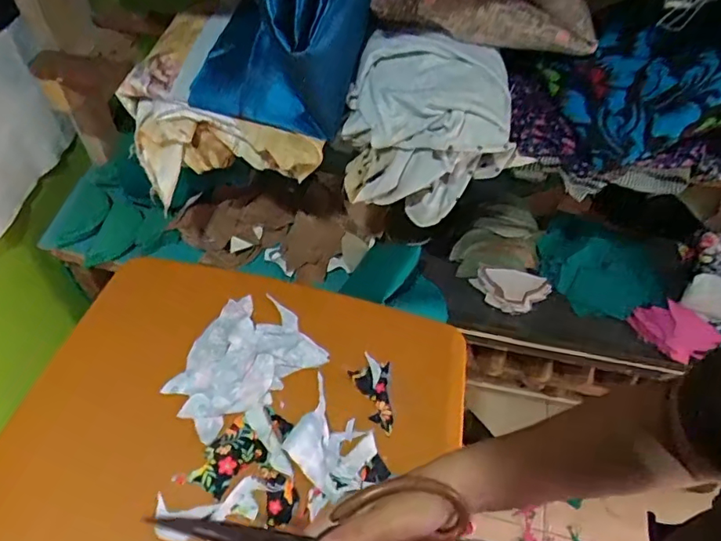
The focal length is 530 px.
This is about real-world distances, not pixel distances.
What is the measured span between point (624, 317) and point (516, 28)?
0.451 m

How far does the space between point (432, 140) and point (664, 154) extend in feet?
0.803

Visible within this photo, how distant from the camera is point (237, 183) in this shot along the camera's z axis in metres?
0.884

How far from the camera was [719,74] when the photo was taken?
54.1 cm

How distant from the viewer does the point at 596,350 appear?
77.6cm

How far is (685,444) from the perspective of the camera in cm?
36.9

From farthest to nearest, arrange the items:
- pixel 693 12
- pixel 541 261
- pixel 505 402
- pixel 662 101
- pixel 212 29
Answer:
pixel 505 402 > pixel 541 261 > pixel 212 29 > pixel 662 101 > pixel 693 12

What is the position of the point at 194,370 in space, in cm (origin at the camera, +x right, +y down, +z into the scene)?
(-19.3, 11.6, 60.9)

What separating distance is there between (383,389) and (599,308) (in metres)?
0.387

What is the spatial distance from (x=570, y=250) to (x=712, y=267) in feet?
0.596

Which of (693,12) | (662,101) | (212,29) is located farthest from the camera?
(212,29)

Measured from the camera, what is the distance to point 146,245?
0.835m

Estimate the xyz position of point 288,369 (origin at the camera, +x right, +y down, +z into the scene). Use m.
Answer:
(-0.085, 0.117, 0.622)

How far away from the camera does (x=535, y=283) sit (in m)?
0.795

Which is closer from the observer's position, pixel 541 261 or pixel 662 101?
pixel 662 101

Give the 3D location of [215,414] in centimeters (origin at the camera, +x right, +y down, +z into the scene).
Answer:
(-16.1, 15.9, 58.1)

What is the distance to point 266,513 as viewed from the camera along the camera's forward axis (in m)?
0.524

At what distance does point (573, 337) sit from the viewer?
0.782 m

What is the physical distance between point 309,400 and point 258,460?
0.086 metres

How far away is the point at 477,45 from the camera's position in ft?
1.966

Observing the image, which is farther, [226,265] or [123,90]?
[226,265]

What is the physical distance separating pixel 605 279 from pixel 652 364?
0.136m

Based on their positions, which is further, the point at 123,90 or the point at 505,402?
the point at 505,402
